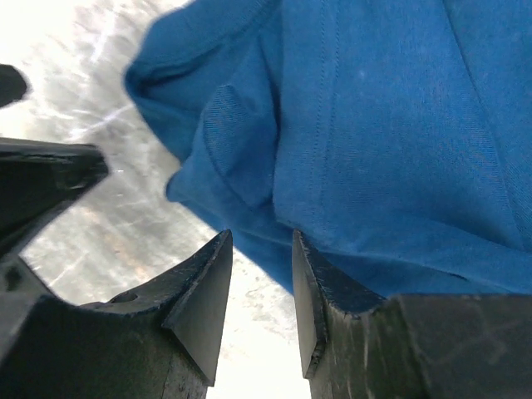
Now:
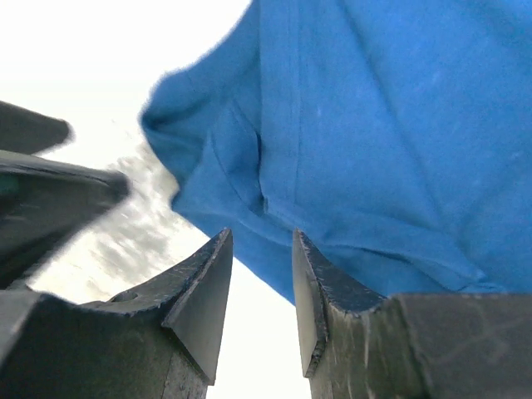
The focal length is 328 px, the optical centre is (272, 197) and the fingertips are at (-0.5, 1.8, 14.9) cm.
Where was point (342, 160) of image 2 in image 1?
[389, 142]
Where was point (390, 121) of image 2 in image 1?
[465, 90]
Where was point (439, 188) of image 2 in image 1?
[521, 185]
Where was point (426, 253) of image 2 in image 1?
[497, 275]
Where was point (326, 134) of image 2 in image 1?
[370, 106]
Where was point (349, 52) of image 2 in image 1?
out of view
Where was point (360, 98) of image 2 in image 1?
[424, 56]
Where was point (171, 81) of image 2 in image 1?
[164, 26]
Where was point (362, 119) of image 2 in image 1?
[424, 86]
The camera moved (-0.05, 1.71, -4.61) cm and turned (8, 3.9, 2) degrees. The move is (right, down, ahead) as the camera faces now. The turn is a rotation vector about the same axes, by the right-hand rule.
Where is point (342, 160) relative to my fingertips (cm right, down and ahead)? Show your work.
Same point in image 1: (389, 142)
Lens distortion: small
Corrected for the turn = (389, 142) rotated by (-8, -3.9, -2) degrees = (362, 185)
Parallax in y = 185 − 160 = 25 px
Pixels from centre = 185 − 197 = -12 px
Depth = (focal length × move down − pixels from centre × move ahead) ÷ parallax = (328 × 1.71 − (-12) × (-4.61)) ÷ 25 = (560.88 − 55.32) ÷ 25 = 505.56 ÷ 25 = 20.2 cm
Right of the camera = (x − centre x) × depth ÷ focal length = (342 − 272) × 20.2 ÷ 328 = 4.3 cm
Down from the camera = (y − centre y) × depth ÷ focal length = (160 − 197) × 20.2 ÷ 328 = -2.3 cm
From the fingertips = (right, down, depth) − fingertips = (4.3, -2.3, 20.2) − (-0.5, 1.8, 14.9) = (4.8, -4.1, 5.3) cm
Between the fingers? no
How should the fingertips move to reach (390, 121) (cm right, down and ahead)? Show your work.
Same point in image 1: (465, 90)
Lens distortion: small
Corrected for the turn = (465, 90) rotated by (-8, -3.9, -2) degrees = (427, 136)
Parallax in x = 427 − 390 = 37 px
Pixels from centre = 427 − 272 = 155 px
Depth = (focal length × move right − pixels from centre × move ahead) ÷ parallax = (328 × (-0.05) − 155 × (-4.61)) ÷ 37 = (-16.4 − (-714.55)) ÷ 37 = 698.15 ÷ 37 = 18.9 cm
Right of the camera = (x − centre x) × depth ÷ focal length = (390 − 272) × 18.9 ÷ 328 = 6.8 cm
Down from the camera = (y − centre y) × depth ÷ focal length = (121 − 197) × 18.9 ÷ 328 = -4.4 cm
From the fingertips = (right, down, depth) − fingertips = (6.8, -4.4, 18.9) − (-0.5, 1.8, 14.9) = (7.3, -6.2, 4.0) cm
Between the fingers? no
